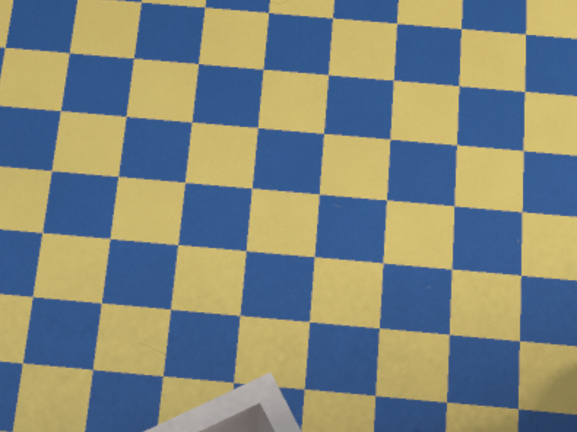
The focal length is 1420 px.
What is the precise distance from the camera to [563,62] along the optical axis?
2.138 feet

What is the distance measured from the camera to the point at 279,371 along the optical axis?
59.0 cm

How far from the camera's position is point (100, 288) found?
600mm

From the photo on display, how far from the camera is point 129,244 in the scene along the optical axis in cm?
60.8

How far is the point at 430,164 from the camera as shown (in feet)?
2.06

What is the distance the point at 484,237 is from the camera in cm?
61.7

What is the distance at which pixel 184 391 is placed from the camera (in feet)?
1.92
